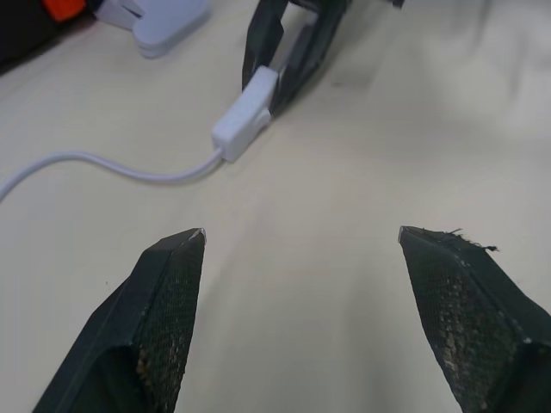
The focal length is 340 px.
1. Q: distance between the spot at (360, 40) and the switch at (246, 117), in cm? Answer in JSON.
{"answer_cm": 11.9}
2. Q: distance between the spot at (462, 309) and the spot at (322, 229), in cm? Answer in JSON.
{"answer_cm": 10.2}
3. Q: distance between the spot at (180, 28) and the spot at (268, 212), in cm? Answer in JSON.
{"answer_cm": 19.0}
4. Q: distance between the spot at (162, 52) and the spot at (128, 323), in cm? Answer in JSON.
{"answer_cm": 26.5}
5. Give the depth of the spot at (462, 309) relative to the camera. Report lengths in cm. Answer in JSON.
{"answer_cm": 6.9}
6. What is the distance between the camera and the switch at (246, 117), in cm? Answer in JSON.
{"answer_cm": 19.2}
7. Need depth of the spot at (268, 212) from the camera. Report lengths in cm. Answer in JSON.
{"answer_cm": 18.0}
